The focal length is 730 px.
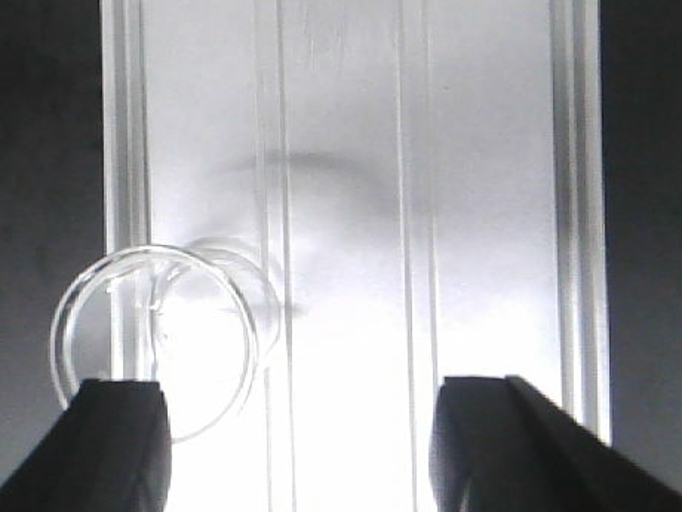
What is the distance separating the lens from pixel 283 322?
22.8 cm

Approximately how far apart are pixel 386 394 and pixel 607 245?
79 millimetres

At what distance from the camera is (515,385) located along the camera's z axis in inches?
4.40

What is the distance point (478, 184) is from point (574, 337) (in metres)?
0.053

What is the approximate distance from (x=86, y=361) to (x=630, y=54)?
19.0cm

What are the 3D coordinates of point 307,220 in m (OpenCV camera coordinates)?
(-0.010, -0.011, 0.227)

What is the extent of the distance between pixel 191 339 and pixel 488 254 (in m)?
0.095

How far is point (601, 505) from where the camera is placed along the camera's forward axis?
3.17 inches

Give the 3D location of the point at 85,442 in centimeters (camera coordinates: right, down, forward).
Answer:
(-3.4, 2.5, 9.6)

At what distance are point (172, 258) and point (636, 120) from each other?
0.476ft

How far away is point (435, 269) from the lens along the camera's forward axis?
225 mm

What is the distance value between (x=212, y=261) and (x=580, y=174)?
0.374 feet

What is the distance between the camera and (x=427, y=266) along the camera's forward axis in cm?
22.5

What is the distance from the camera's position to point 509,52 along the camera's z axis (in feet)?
0.732

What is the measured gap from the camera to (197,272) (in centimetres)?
22.8

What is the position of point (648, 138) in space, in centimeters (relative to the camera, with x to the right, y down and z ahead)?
(9.0, -3.5, 22.2)

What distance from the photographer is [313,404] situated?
0.748ft

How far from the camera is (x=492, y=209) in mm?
224
